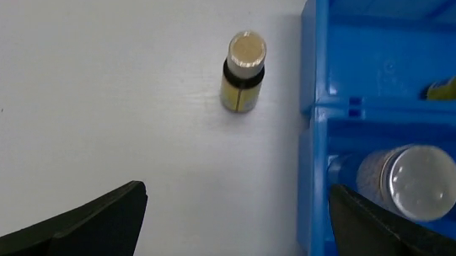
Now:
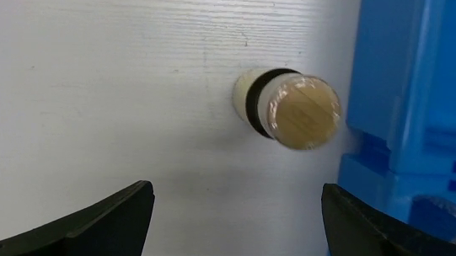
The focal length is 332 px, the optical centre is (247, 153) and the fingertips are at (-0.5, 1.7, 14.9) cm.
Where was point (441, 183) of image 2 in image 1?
[344, 111]
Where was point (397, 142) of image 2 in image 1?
[314, 99]
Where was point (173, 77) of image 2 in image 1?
[178, 86]
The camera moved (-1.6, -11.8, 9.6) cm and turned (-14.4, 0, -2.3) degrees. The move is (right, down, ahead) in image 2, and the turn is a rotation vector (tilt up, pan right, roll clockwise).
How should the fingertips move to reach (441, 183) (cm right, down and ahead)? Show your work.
Same point in image 1: (344, 111)
Lens distortion: small
With the camera's turn undone = (344, 111) rotated by (14.4, 0, 2.3) degrees = (354, 26)
Parallax in y = 26 - 183 = -157 px
Pixels from centre = 26 - 153 = -127 px
Depth = (focal length * move down - pixels from centre * move ahead) / parallax = (332 * (-11.8) - (-127) * 9.6) / (-157) = (-3917.6 - (-1219.2)) / (-157) = -2698.4 / (-157) = 17.2 cm
Right of the camera: about 10.2 cm
Down from the camera: about 1.6 cm
From the fingertips = (right, down, depth) - fingertips = (10.2, 1.6, 17.2) - (-0.5, 1.7, 14.9) = (10.7, -0.1, 2.3) cm
Between the fingers? no
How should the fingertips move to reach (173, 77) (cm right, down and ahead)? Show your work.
Same point in image 1: (178, 86)
Lens distortion: small
With the camera's turn undone = (178, 86) rotated by (14.4, 0, 2.3) degrees = (177, -11)
Parallax in y = -11 - 77 = -88 px
Pixels from centre = -11 - 153 = -164 px
Depth = (focal length * move down - pixels from centre * move ahead) / parallax = (332 * (-11.8) - (-164) * 9.6) / (-88) = (-3917.6 - (-1574.4)) / (-88) = -2343.2 / (-88) = 26.6 cm
Right of the camera = (x - centre x) * depth / focal length = (173 - 247) * 26.6 / 332 = -5.9 cm
Down from the camera = (y - centre y) * depth / focal length = (77 - 153) * 26.6 / 332 = -6.1 cm
From the fingertips = (right, down, depth) - fingertips = (-5.9, -6.1, 26.6) - (-0.5, 1.7, 14.9) = (-5.4, -7.8, 11.7) cm
Between the fingers? no
